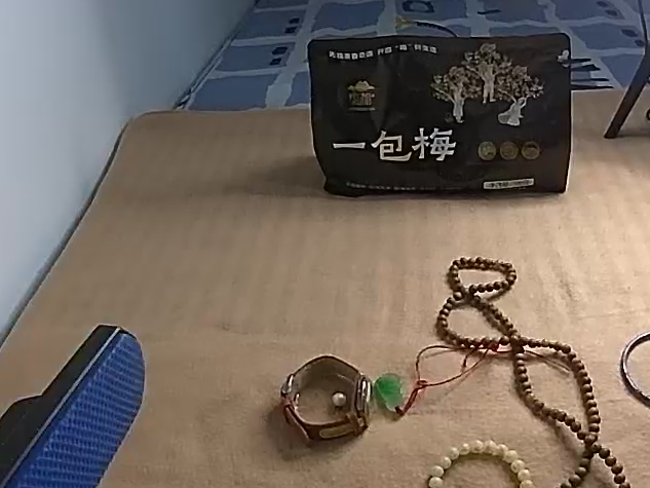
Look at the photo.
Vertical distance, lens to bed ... 32.4 cm
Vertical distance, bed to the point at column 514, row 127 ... 6.5 cm
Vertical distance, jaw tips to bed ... 22.9 cm
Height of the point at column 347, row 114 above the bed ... 7.8 cm
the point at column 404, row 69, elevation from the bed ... 11.7 cm
